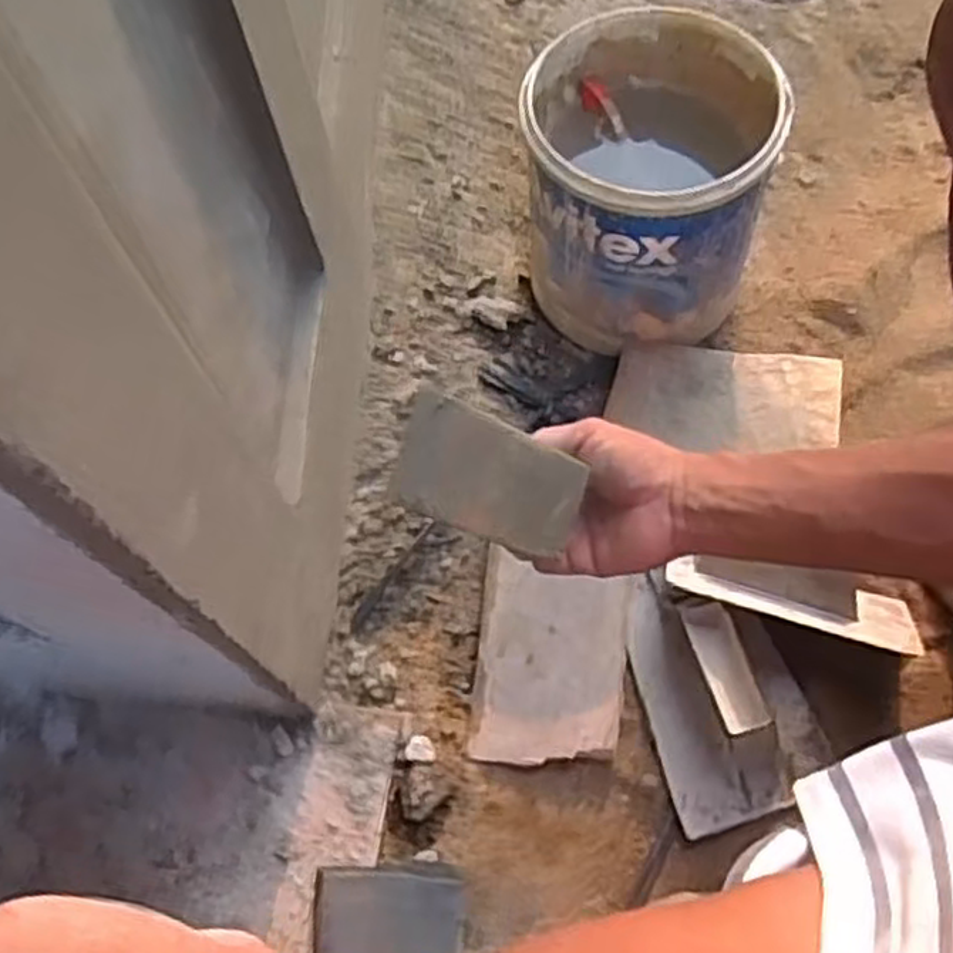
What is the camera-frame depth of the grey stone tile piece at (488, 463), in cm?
54.2
